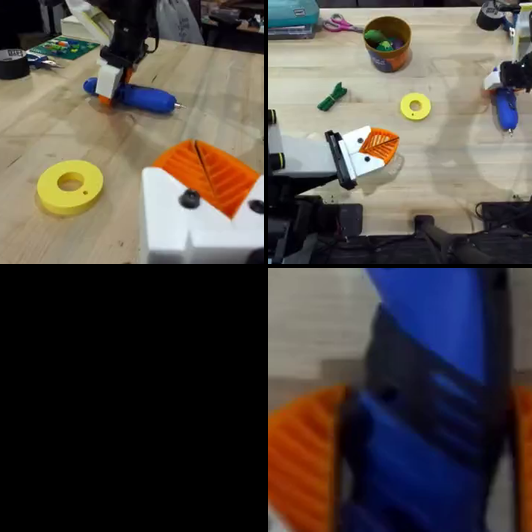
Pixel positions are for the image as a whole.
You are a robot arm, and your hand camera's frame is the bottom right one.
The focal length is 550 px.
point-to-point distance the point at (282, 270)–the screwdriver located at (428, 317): 2.2 in
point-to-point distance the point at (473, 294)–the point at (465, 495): 2.7 in
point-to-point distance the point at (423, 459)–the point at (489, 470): 0.9 in
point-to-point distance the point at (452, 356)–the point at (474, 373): 0.4 in
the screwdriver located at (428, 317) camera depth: 6.9 in
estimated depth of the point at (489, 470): 7.4 in
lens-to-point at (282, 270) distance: 7.5 in
